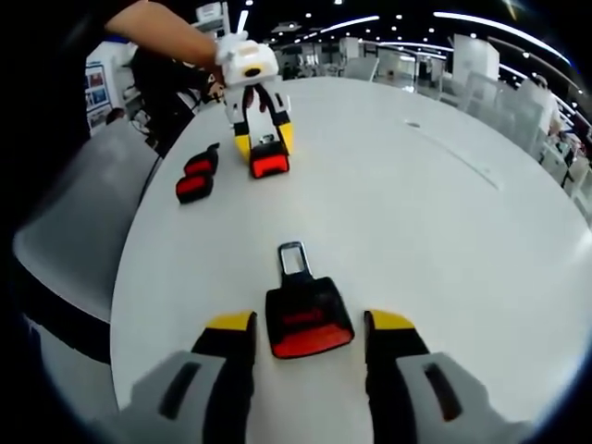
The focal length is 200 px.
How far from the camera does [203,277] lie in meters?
0.158

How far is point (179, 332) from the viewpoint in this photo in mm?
122

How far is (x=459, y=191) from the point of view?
0.662 ft

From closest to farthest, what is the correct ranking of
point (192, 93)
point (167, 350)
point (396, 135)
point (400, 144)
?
point (167, 350), point (400, 144), point (396, 135), point (192, 93)

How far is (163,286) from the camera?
0.153 meters

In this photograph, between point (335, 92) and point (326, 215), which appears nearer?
point (326, 215)

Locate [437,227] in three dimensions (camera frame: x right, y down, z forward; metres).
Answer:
(0.140, 0.001, 0.167)

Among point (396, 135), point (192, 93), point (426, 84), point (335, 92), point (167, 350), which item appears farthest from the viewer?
point (426, 84)

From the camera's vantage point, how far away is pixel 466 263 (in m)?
0.135

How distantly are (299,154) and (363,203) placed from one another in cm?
14.4

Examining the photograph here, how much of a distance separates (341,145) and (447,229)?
0.213 m

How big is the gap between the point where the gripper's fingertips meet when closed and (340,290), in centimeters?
3.1

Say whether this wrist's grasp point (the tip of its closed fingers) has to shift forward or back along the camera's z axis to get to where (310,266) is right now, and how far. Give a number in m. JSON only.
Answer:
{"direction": "forward", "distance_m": 0.031}

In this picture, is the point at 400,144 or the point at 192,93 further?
the point at 192,93

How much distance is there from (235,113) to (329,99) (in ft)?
1.577

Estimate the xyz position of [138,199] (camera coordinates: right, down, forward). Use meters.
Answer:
(-0.338, -0.056, 0.292)

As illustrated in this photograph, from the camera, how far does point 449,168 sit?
0.239 m

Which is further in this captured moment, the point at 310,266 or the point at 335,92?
the point at 335,92

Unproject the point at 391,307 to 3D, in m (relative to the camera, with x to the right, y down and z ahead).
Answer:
(0.066, 0.060, 0.124)

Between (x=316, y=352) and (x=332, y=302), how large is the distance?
0.032 m

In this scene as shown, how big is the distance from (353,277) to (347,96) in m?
0.711

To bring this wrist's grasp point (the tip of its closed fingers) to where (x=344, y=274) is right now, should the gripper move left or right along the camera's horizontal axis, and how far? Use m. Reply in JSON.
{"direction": "right", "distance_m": 0.029}

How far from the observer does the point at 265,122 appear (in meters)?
0.445

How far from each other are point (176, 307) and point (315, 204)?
174 mm

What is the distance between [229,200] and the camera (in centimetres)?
23.0

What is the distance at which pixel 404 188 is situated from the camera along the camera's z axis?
21.2 centimetres

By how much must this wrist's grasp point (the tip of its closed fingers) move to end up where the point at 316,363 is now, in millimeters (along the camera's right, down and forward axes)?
(5, 27, -21)
